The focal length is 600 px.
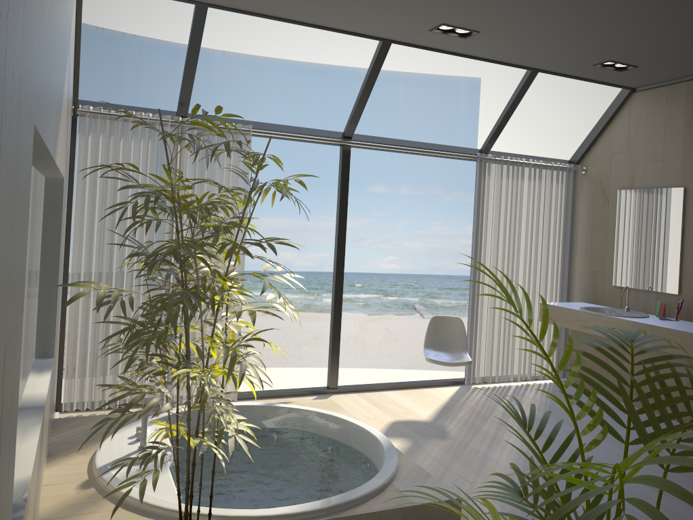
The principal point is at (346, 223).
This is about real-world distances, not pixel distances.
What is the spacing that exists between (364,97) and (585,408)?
12.3ft

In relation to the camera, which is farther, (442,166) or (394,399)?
(442,166)

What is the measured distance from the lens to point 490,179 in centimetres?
544

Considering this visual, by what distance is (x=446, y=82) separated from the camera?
628 inches

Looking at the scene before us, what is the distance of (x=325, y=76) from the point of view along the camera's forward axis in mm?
15500

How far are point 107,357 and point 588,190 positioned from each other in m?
4.50

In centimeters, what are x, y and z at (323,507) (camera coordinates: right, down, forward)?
(-10, 123, 261)

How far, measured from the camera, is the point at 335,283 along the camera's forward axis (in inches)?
195

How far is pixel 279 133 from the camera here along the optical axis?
4.59 m

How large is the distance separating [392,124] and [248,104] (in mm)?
3759

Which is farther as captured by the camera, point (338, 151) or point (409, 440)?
point (338, 151)

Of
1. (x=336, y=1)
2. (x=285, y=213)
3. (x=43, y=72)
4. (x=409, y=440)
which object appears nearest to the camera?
(x=43, y=72)

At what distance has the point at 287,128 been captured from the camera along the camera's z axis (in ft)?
15.6

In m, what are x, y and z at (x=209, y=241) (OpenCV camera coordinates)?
(-1.00, 0.13, 4.39)

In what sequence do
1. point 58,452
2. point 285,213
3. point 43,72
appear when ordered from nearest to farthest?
point 43,72, point 58,452, point 285,213

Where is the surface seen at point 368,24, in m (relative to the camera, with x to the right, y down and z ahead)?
(0.15, -1.35, 4.06)

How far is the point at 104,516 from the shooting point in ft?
8.17

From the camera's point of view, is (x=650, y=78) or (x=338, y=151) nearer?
(x=650, y=78)

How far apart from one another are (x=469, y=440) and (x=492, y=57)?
2.84 m

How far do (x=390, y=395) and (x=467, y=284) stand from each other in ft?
37.2

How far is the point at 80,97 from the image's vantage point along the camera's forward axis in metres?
13.2

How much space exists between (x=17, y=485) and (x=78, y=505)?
3.23 ft

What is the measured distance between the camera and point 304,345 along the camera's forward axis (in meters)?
15.4
